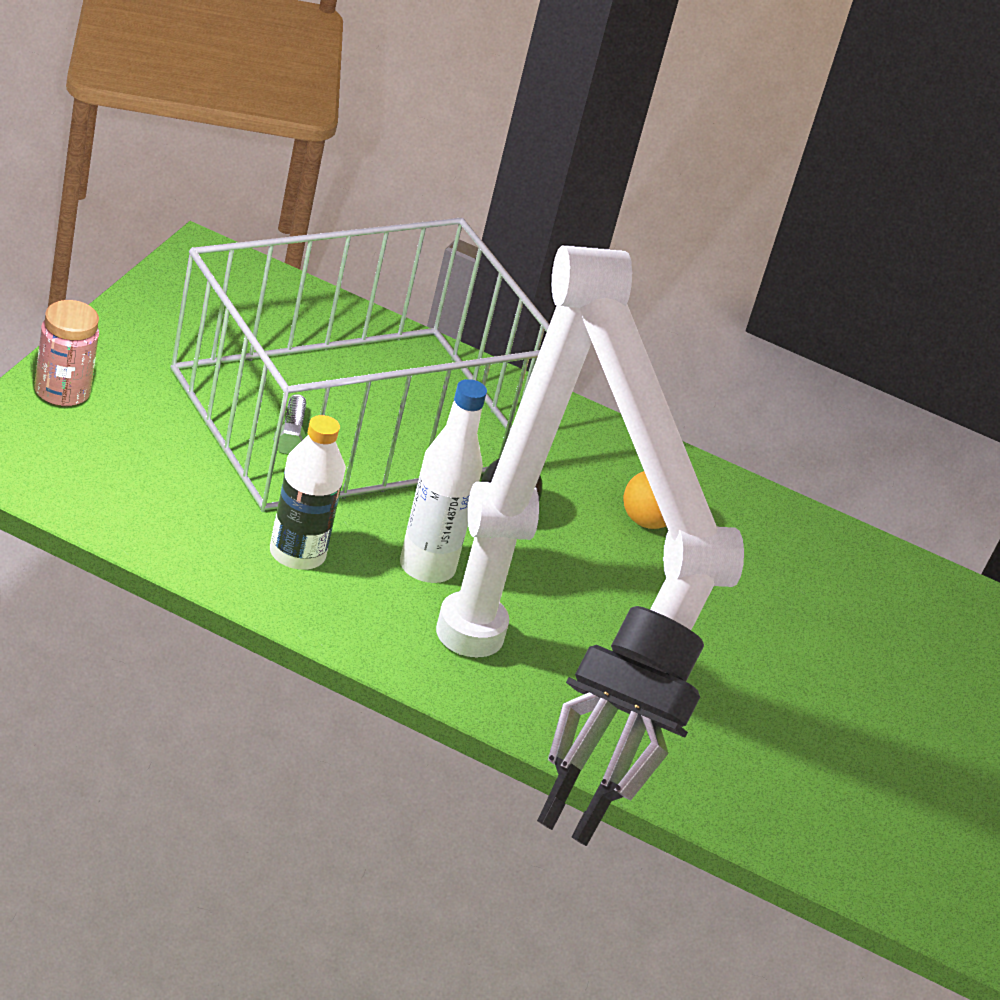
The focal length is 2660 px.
the depth at the bolt at column 292, row 425? Use m. Format: JSON
Answer:
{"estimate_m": 2.86}
How far does the camera sit from the jar at column 67, row 353? Use m. Format: JSON
Answer:
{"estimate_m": 2.80}
Guess how far the bottle at column 309, row 498 is from the lens. Use m. Format: JSON
Answer:
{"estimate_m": 2.67}
